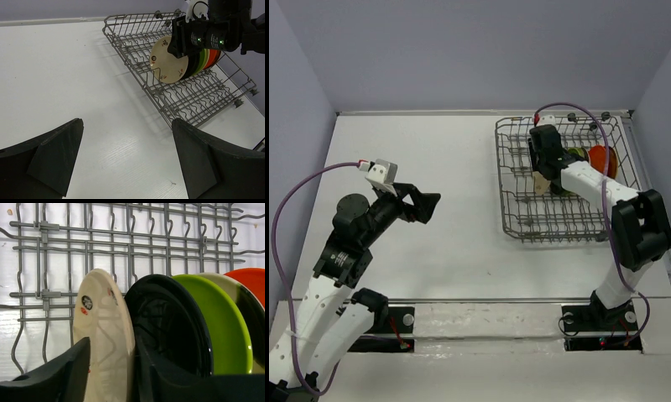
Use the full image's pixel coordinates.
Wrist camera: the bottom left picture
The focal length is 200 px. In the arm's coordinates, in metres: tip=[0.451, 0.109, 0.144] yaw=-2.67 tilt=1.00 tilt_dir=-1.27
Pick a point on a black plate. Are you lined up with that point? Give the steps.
Black plate: at (173, 339)
Going straight down, the gripper lands at: (112, 340)
Gap right in the picture ≈ 0.054 m
Gap up in the picture ≈ 0.000 m
Picture right, in the arm's axes = (cos(yaw), sin(yaw)) = (cos(-2.67), sin(-2.67)) = (-0.891, -0.454)
Picture up, in the arm's axes = (-sin(yaw), cos(yaw)) = (0.454, -0.891)
Move = gap right × picture right + gap up × picture up = 0.054 × (-0.891, -0.454) + 0.000 × (0.454, -0.891) = (-0.048, -0.025) m
Target = tip + move = (0.451, 0.109) + (-0.048, -0.025) = (0.403, 0.084) m
Distance to move = √((-0.048)² + (-0.025)²) = 0.054 m
Lined up (within 0.02 m)? 0.054 ≥ 0.02, so no
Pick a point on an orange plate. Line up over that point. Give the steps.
Orange plate: at (256, 284)
Going straight down, the gripper lands at: (112, 340)
Gap right in the picture ≈ 0.170 m
Gap up in the picture ≈ 0.059 m
Picture right, in the arm's axes = (cos(yaw), sin(yaw)) = (cos(-2.67), sin(-2.67)) = (-0.891, -0.454)
Picture up, in the arm's axes = (-sin(yaw), cos(yaw)) = (0.454, -0.891)
Move = gap right × picture right + gap up × picture up = 0.170 × (-0.891, -0.454) + 0.059 × (0.454, -0.891) = (-0.125, -0.130) m
Target = tip + move = (0.451, 0.109) + (-0.125, -0.130) = (0.326, -0.021) m
Distance to move = √((-0.125)² + (-0.130)²) = 0.180 m
Lined up already (within 0.02 m)? 0.180 ≥ 0.02, so no
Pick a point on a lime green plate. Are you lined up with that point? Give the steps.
Lime green plate: at (224, 334)
Going straight down, the gripper lands at: (112, 340)
Gap right in the picture ≈ 0.091 m
Gap up in the picture ≈ 0.004 m
Picture right, in the arm's axes = (cos(yaw), sin(yaw)) = (cos(-2.67), sin(-2.67)) = (-0.891, -0.454)
Picture up, in the arm's axes = (-sin(yaw), cos(yaw)) = (0.454, -0.891)
Move = gap right × picture right + gap up × picture up = 0.091 × (-0.891, -0.454) + 0.004 × (0.454, -0.891) = (-0.079, -0.045) m
Target = tip + move = (0.451, 0.109) + (-0.079, -0.045) = (0.372, 0.064) m
Distance to move = √((-0.079)² + (-0.045)²) = 0.091 m
Lined up (within 0.02 m)? 0.091 ≥ 0.02, so no
